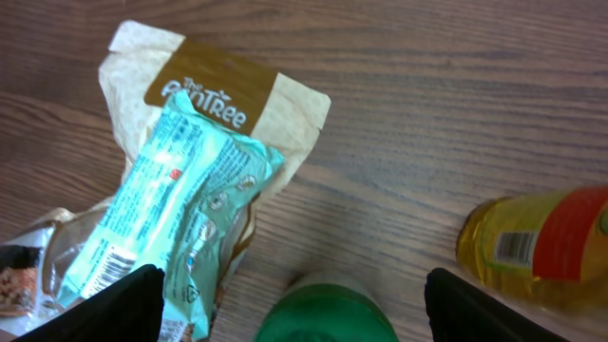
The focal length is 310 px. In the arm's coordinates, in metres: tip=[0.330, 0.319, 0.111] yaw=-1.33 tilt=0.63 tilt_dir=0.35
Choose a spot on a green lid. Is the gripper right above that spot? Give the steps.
Green lid: pixel (324, 313)
Going straight down, the gripper lands at: (314, 255)
Gap right in the image ≈ 0.008 m
Gap up in the image ≈ -0.015 m
Image right, in the arm's axes = (cos(yaw), sin(yaw)) = (cos(-1.33), sin(-1.33)) = (0.238, -0.971)
Image up, in the arm's axes = (-sin(yaw), cos(yaw)) = (0.971, 0.238)
Move = gap right · image right + gap up · image up = 0.008 · (0.238, -0.971) + (-0.015) · (0.971, 0.238) = (-0.013, -0.011) m
Target = tip + move = (0.330, 0.319) + (-0.013, -0.011) = (0.317, 0.308) m
Length of the move = √((-0.013)² + (-0.011)²) = 0.017 m
Lined up (within 0.02 m)? 0.017 < 0.02, so yes
